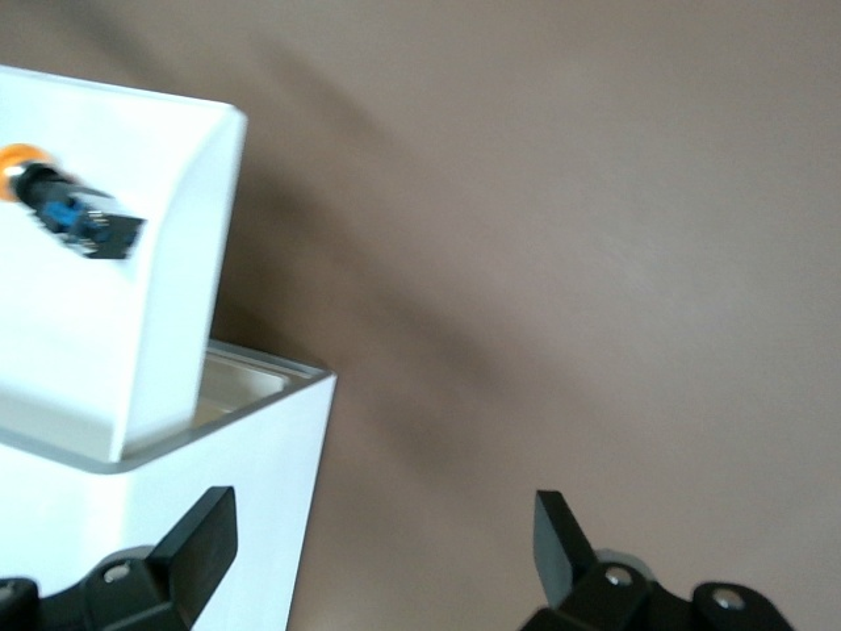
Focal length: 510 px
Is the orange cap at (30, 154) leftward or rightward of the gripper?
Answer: Left
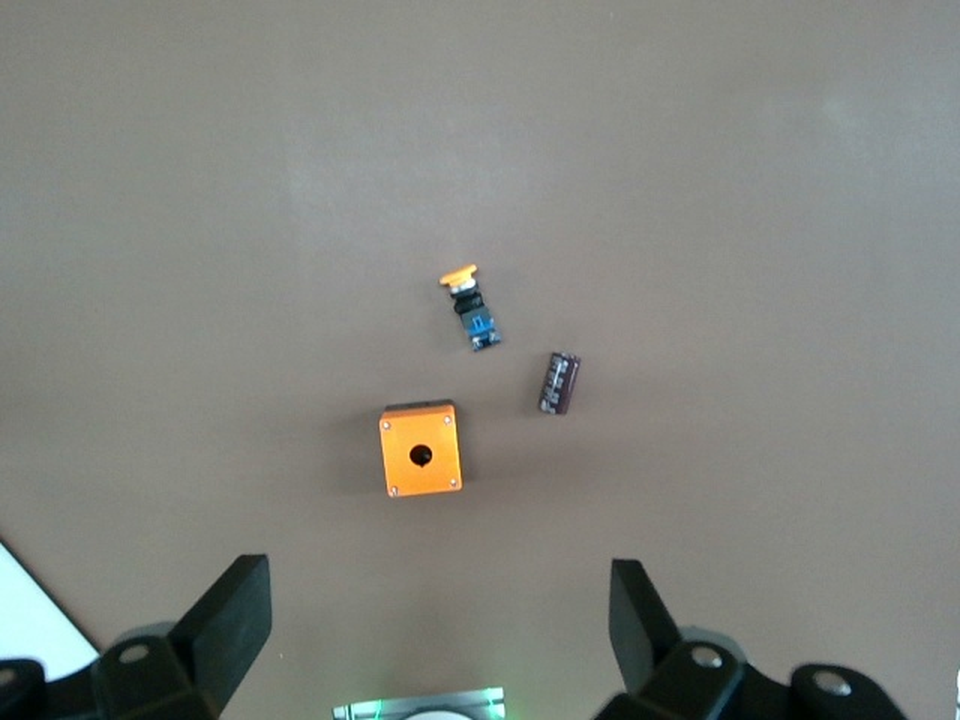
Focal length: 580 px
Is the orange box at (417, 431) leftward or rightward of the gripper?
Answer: Left
